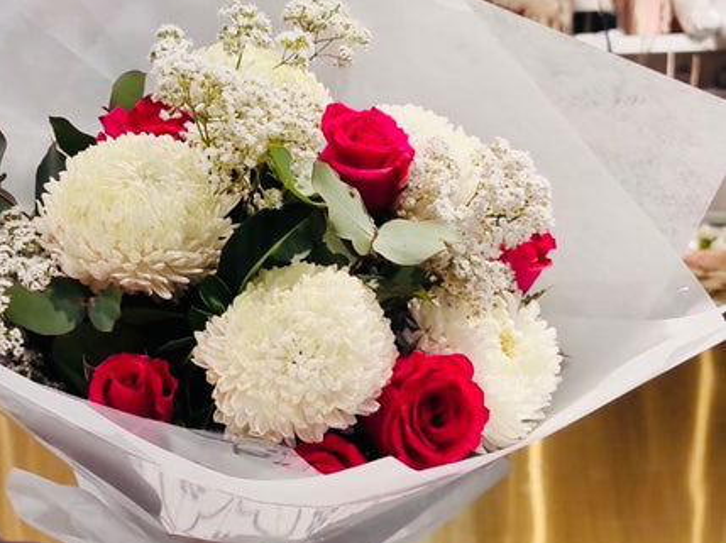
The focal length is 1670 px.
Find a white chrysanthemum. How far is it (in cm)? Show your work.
Pixel: (297, 354)
Endpoints: (215, 391), (383, 315)
Size in the image = √((383 − 215)² + (391 − 315)²) = 184 px
True size ≈ 10.8 cm
Distance = focal length × true size ÷ size in the image = 1670 × 10.8 ÷ 184 = 98.0 cm
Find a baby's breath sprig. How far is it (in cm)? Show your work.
Pixel: (320, 32)
Endpoints: (278, 34), (371, 36)
Size in the image = √((371 − 278)² + (36 − 34)²) = 93 px
True size ≈ 6.0 cm
Distance = focal length × true size ÷ size in the image = 1670 × 6.0 ÷ 93 = 107.7 cm
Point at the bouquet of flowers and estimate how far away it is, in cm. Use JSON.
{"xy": [264, 256], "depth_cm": 100.9}
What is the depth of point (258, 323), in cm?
98.8
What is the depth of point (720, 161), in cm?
114.1
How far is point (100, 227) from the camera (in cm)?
101.7
